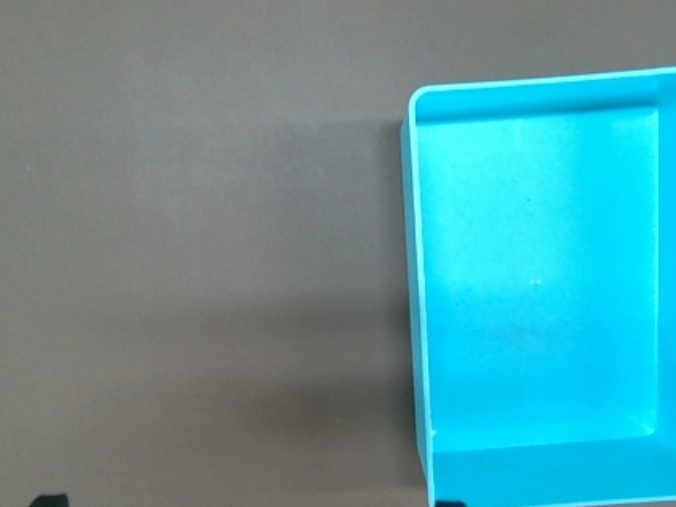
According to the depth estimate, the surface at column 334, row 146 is 539 mm from the camera.
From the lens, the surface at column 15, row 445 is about 541 mm away.
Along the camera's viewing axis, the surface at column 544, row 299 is 559 mm out.
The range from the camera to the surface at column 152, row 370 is 543 mm.
